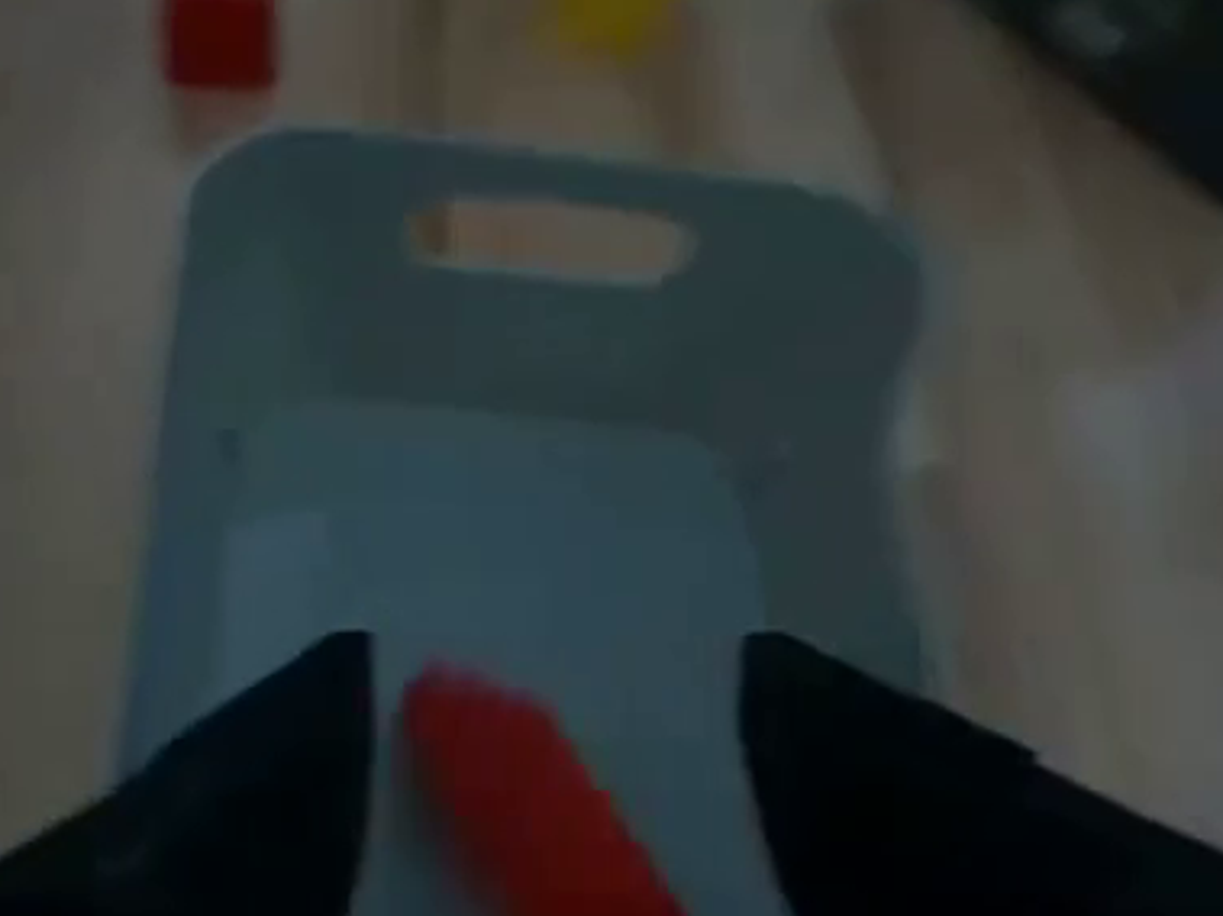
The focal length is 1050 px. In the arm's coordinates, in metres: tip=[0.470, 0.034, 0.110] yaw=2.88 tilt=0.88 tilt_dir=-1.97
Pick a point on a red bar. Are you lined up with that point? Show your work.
Red bar: pixel (537, 820)
Spot straight below the gripper: (428, 869)
Offset right in the picture ~ 0.016 m
Offset up in the picture ~ 0.004 m
Picture right, in the arm's axes = (cos(yaw), sin(yaw)) = (cos(2.88), sin(2.88)) = (-0.966, 0.259)
Picture up, in the arm's axes = (-sin(yaw), cos(yaw)) = (-0.259, -0.966)
Move = offset right * picture right + offset up * picture up = 0.016 * (-0.966, 0.259) + 0.004 * (-0.259, -0.966) = (-0.016, 0.000) m
Target = tip + move = (0.470, 0.034) + (-0.016, 0.000) = (0.454, 0.034) m
Length of the move = sqrt((-0.016)**2 + 0.000**2) = 0.016 m
Lined up (within 0.02 m)? 0.016 < 0.02, so yes
